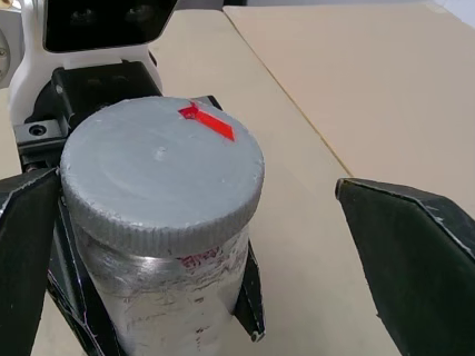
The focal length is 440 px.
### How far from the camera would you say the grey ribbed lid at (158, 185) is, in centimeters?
9.3

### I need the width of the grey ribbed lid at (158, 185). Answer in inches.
1.7

